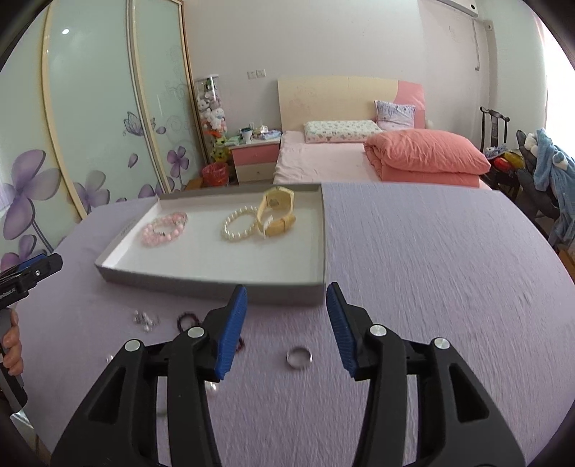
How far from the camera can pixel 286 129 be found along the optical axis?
1.989 m

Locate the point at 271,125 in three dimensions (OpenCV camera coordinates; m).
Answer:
(-0.158, -1.082, 2.037)

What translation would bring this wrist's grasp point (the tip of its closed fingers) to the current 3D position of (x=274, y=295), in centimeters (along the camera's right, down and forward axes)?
(-1.3, 2.1, 7.0)

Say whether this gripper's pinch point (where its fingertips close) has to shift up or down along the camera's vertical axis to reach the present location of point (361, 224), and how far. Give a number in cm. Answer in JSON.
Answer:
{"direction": "up", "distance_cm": 4.9}

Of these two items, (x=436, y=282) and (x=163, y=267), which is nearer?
(x=436, y=282)

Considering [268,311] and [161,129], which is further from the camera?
[161,129]

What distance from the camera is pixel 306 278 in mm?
235

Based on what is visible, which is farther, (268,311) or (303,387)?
(268,311)

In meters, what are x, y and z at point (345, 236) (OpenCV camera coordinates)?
(0.078, 0.005, 0.286)

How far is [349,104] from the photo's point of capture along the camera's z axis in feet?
5.886

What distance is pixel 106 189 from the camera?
37.94 inches

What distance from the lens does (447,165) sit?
87.9 cm

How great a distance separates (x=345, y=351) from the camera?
0.076 m

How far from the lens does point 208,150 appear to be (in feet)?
6.928

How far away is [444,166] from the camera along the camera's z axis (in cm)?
88.7

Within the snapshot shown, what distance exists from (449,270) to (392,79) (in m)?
2.267

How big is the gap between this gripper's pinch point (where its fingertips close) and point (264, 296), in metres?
0.080

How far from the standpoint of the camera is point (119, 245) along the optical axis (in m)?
0.292

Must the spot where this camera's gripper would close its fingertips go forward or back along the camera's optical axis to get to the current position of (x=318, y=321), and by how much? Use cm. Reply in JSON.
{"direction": "forward", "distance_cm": 6.5}

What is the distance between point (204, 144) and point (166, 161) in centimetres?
71.4

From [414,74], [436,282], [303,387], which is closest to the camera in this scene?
[303,387]

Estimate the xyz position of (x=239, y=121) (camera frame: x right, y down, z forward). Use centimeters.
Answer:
(-47.8, -113.1, 202.1)

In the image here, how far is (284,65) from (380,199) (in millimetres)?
2024

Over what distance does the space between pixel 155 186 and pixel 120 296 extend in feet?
4.953

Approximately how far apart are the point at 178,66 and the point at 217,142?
935 millimetres

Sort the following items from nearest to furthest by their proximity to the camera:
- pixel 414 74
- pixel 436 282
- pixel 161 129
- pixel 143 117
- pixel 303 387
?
pixel 303 387 → pixel 436 282 → pixel 143 117 → pixel 161 129 → pixel 414 74

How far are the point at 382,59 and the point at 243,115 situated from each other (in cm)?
153.1
